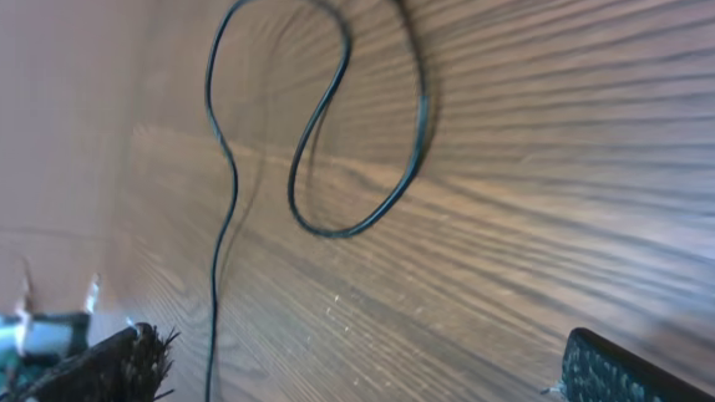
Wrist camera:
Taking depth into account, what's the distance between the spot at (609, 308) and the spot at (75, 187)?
34.8 in
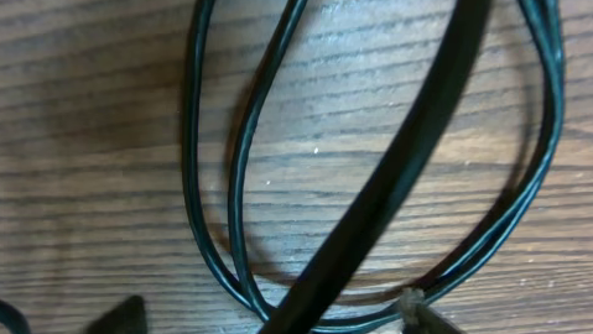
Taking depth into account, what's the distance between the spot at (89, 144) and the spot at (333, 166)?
3.2 in
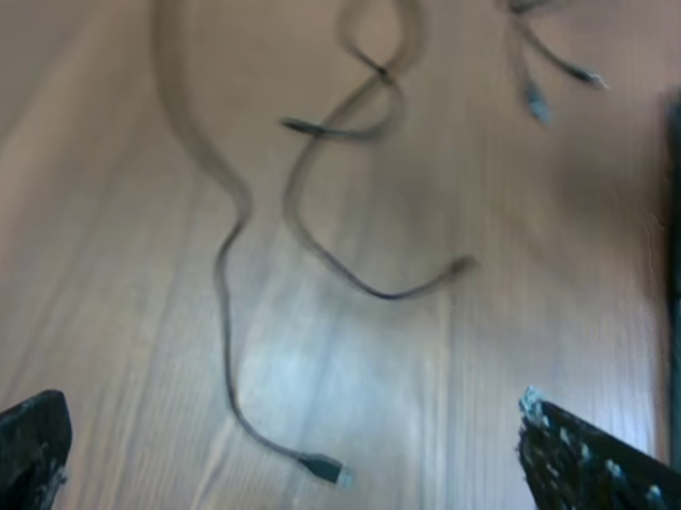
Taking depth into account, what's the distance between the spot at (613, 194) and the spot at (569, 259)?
3.7 in
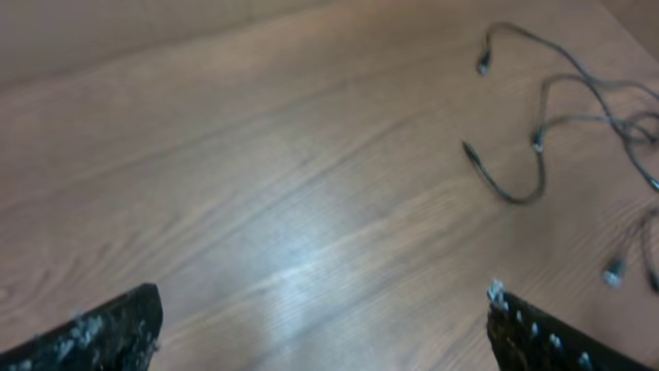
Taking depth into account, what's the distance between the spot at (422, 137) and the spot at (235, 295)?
13.8 in
